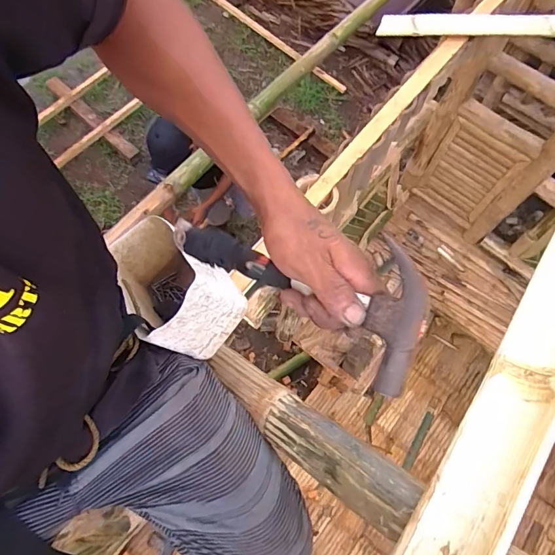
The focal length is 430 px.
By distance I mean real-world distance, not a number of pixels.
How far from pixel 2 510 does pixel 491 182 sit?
7.073ft

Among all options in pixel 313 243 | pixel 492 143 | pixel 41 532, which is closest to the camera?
pixel 313 243

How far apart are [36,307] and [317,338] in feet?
6.471

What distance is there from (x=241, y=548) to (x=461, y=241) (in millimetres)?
2257

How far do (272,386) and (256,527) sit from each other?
0.540 feet

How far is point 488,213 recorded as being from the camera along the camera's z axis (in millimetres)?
2132

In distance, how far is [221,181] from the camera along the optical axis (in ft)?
3.561

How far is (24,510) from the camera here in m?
0.425

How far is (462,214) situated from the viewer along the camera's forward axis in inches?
89.36

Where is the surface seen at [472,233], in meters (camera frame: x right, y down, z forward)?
(1.053, -0.235, 2.305)

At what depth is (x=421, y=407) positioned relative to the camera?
2.545 m

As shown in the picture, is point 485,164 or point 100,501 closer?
point 100,501

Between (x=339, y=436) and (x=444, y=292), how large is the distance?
200.7 centimetres

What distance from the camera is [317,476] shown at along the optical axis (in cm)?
48.2

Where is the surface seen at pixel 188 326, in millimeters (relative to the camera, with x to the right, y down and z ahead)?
(-109, 60, 523)

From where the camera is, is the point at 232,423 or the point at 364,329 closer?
the point at 364,329

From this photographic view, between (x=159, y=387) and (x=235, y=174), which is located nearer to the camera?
(x=235, y=174)

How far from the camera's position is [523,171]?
6.099 ft

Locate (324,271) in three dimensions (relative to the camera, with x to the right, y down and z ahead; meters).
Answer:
(0.034, -0.004, 0.307)

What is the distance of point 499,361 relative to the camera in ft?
1.435

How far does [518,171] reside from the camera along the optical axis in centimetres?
186.3

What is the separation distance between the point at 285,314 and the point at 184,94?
1.457 m

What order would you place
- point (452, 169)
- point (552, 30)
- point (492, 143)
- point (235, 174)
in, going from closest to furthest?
point (235, 174) < point (552, 30) < point (492, 143) < point (452, 169)
